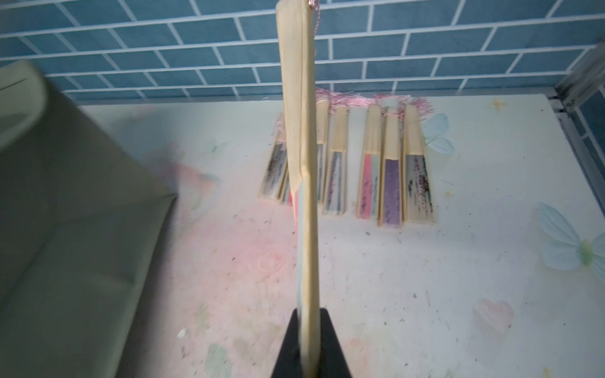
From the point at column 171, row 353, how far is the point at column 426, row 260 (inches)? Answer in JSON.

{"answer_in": 13.9}

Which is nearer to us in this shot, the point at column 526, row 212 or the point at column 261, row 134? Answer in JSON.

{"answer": "point at column 526, row 212"}

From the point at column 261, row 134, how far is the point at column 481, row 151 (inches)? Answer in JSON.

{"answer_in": 15.0}

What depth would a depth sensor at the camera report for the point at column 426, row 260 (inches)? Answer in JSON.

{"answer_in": 11.1}

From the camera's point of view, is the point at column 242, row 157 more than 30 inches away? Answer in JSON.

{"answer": false}

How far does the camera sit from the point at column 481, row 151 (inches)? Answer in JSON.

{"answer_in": 13.6}

